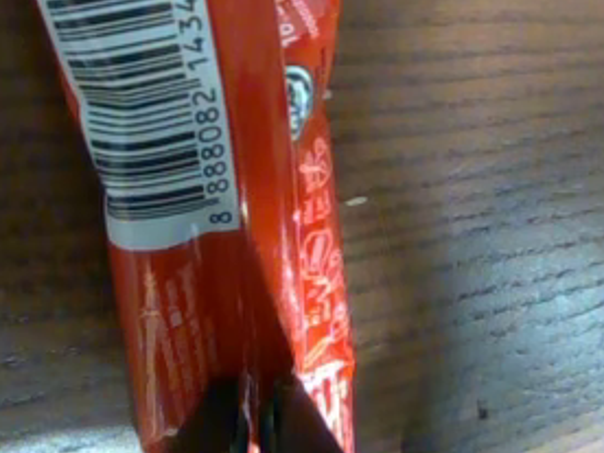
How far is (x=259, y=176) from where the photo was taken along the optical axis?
0.079 meters

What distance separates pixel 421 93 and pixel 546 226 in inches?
1.55

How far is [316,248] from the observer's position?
8.8 centimetres

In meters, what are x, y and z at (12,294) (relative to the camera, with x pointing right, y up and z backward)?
(-0.033, -0.008, -0.079)

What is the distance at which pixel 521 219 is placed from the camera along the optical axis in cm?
11.9

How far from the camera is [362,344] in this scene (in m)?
0.111

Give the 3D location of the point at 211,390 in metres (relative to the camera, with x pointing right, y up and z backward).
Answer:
(-0.011, -0.020, -0.087)

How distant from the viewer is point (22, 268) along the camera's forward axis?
7.8 cm

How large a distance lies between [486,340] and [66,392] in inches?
2.83

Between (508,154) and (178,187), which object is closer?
(178,187)

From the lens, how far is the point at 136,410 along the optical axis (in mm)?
89

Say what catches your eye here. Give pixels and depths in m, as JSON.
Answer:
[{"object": "red packet", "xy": [193, 314], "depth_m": 0.083}]

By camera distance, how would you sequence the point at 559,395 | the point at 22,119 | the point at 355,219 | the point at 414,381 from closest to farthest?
the point at 22,119
the point at 355,219
the point at 414,381
the point at 559,395

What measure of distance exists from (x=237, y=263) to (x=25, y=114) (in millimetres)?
29

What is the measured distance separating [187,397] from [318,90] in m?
0.040

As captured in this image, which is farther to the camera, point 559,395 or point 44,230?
point 559,395

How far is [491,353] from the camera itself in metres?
0.128

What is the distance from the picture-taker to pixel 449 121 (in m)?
0.103
